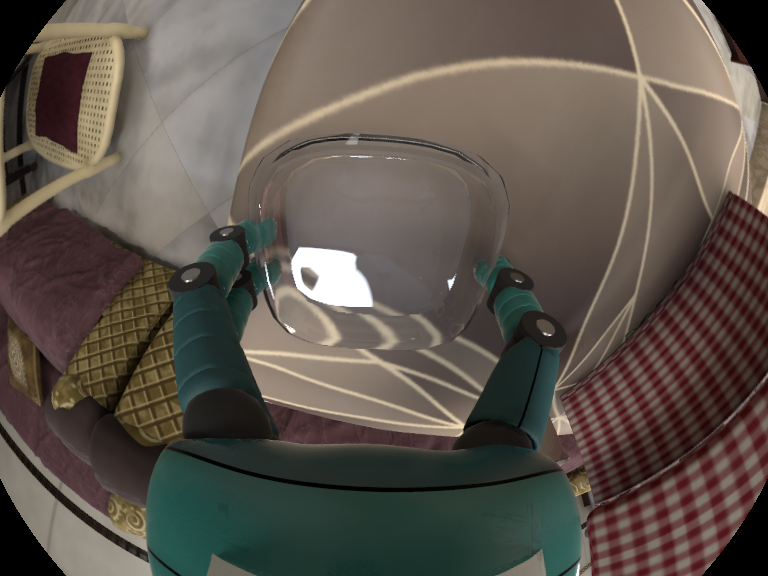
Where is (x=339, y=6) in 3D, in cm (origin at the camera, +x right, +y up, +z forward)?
(-1.9, 12.2, 6.2)

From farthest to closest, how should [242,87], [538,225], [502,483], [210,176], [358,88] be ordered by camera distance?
1. [210,176]
2. [242,87]
3. [538,225]
4. [358,88]
5. [502,483]

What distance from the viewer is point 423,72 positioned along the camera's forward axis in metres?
0.087

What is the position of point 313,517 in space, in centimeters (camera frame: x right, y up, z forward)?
(-0.8, -2.6, 2.1)

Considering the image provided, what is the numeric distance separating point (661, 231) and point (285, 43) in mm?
297

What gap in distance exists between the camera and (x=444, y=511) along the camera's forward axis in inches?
0.91

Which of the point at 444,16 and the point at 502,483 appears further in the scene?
the point at 444,16

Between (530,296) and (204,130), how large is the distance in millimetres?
682

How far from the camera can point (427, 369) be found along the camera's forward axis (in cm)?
21.3

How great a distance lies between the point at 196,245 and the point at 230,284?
71.7 cm

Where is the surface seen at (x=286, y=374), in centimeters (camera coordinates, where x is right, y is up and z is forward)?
(-9.0, -8.0, 21.7)

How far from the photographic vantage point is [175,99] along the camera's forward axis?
1.154ft

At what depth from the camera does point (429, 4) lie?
0.064 meters

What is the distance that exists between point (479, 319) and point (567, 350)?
0.126 m

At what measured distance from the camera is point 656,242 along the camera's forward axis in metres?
0.133

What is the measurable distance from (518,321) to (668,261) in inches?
9.62

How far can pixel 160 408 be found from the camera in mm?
306

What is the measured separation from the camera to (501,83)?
0.286ft

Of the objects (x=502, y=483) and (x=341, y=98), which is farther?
(x=341, y=98)

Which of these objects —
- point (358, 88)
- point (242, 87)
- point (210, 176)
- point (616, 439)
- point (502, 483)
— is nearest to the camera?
point (502, 483)

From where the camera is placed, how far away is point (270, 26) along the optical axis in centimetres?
29.3

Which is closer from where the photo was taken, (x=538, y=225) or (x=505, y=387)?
(x=505, y=387)

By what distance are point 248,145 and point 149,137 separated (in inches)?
27.35
